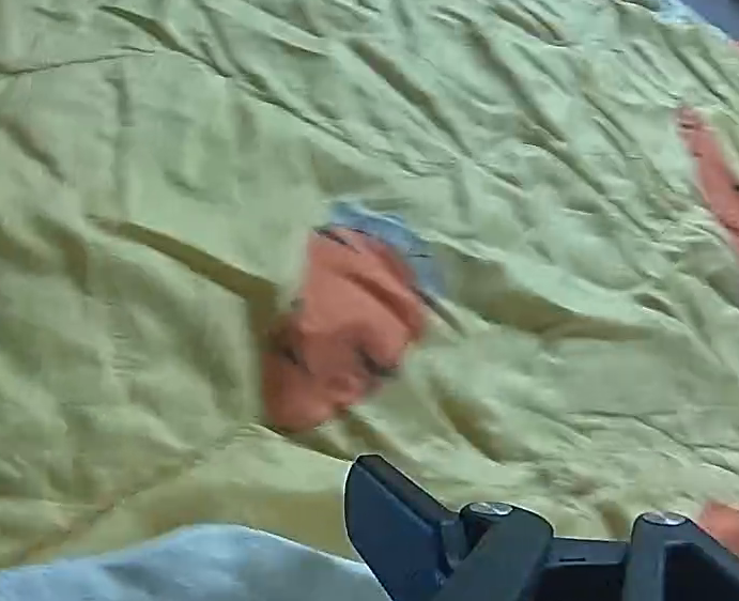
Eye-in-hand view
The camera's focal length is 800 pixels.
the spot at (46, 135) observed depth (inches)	8.3
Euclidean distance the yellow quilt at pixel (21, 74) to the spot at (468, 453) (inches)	7.0
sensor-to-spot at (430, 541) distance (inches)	4.3
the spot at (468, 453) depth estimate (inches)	9.3
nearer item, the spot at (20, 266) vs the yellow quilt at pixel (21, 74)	spot at (20, 266)
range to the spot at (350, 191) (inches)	10.7
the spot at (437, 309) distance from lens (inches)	10.4
